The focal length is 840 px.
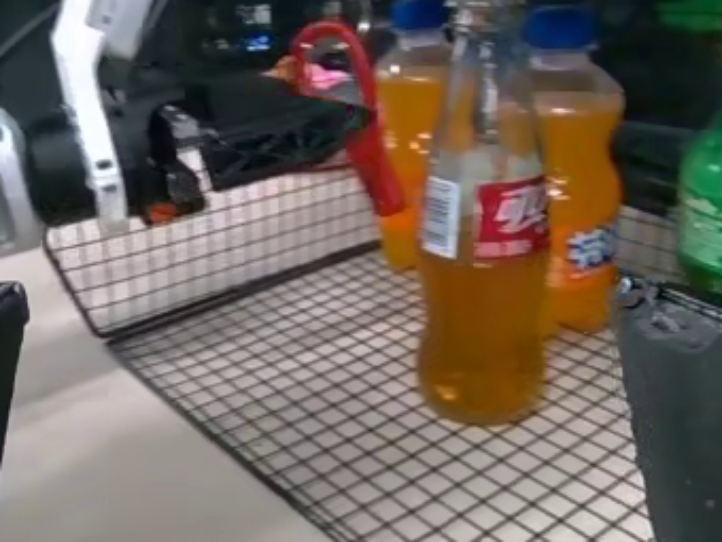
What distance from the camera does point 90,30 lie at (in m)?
0.311

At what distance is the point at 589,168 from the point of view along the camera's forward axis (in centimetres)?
40.8

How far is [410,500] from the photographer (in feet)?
1.087

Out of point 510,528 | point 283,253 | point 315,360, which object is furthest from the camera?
point 283,253

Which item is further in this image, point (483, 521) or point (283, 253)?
point (283, 253)

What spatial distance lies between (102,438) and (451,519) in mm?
152

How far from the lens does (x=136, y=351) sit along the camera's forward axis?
17.18 inches

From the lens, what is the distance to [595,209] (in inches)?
16.32

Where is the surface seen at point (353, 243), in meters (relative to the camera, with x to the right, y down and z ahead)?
(-0.006, -0.019, 0.562)

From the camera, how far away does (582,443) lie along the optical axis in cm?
36.4

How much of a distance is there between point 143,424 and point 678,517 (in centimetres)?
31.4

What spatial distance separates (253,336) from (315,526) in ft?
0.506

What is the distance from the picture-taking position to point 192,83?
13.50 inches

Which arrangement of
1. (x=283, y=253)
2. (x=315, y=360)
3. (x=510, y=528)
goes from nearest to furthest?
(x=510, y=528) → (x=315, y=360) → (x=283, y=253)

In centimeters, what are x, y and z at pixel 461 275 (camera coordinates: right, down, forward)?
(4.0, 0.1, 35.4)

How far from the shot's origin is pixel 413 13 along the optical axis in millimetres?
461

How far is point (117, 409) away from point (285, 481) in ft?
0.318

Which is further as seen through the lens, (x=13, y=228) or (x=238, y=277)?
(x=238, y=277)

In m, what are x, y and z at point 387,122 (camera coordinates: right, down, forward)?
(0.015, -0.085, 0.481)

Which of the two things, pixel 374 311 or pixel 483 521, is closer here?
pixel 483 521

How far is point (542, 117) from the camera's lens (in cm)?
40.0

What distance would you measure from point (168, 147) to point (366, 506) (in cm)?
16.0

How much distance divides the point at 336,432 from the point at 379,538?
0.068 metres
